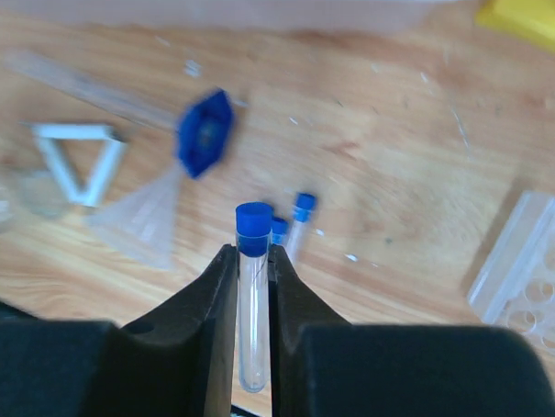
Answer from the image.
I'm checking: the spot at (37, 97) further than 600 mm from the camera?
No.
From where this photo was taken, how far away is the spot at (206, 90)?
Around 266 mm.
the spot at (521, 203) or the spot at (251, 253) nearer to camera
The spot at (251, 253).
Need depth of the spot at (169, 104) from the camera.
Around 272 mm.
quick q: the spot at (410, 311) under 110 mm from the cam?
No.
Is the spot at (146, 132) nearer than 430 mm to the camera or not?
Yes.
